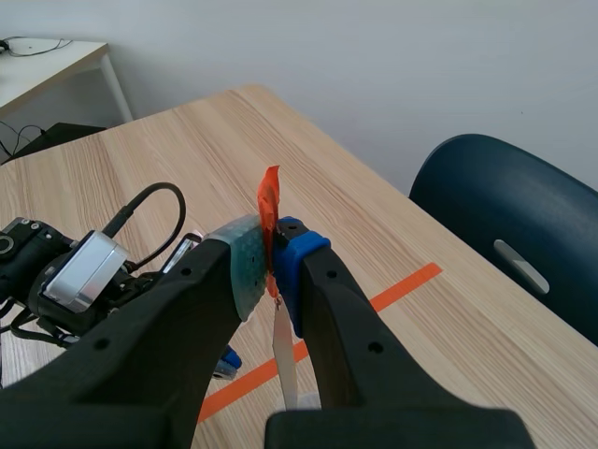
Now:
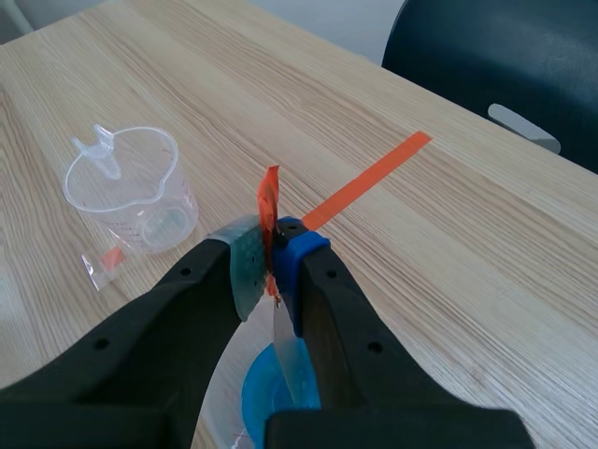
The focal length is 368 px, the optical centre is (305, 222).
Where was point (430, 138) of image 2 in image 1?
[440, 270]
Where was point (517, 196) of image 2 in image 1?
[502, 332]
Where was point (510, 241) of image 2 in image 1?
[491, 369]
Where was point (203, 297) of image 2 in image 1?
on the gripper
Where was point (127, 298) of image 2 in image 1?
hidden
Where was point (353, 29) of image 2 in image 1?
[392, 138]
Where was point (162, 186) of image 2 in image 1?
hidden
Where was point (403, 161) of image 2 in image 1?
[417, 286]
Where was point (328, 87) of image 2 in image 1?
[365, 210]
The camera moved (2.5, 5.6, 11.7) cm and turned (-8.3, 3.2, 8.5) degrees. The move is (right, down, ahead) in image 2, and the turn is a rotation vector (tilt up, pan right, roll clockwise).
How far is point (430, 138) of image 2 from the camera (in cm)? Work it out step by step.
In image 1: (440, 270)
Lens distortion: small
Without the rotation = (440, 270) rotated by (8.3, -3.2, -8.5) degrees = (418, 198)
Parallax in y = 198 - 138 = 60 px
Pixels from centre = 198 - 222 = -24 px
Depth = (focal length * move down - pixels from centre * move ahead) / parallax = (368 * 5.6 - (-24) * 11.7) / 60 = (2060.8 - (-280.8)) / 60 = 2341.6 / 60 = 39.0 cm
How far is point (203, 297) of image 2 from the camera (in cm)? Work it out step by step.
In image 1: it moves with the camera, so can't triangulate
Depth ≈ 8.9 cm
